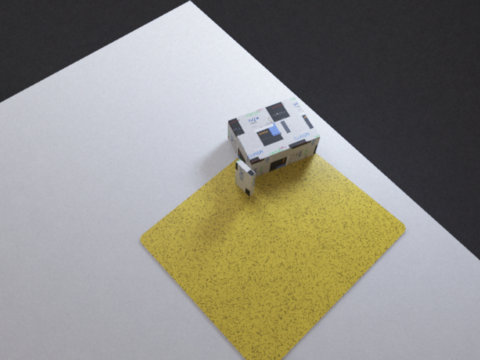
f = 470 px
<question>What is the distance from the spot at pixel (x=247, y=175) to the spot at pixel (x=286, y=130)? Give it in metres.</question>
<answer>0.124</answer>
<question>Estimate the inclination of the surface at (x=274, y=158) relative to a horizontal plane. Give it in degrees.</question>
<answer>89</answer>
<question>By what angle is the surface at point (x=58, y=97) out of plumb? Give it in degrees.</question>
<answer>90</answer>
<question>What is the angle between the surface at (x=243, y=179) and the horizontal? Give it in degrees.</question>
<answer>90</answer>
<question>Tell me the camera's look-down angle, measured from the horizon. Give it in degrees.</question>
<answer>61</answer>
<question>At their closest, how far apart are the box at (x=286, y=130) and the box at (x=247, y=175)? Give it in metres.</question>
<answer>0.016</answer>
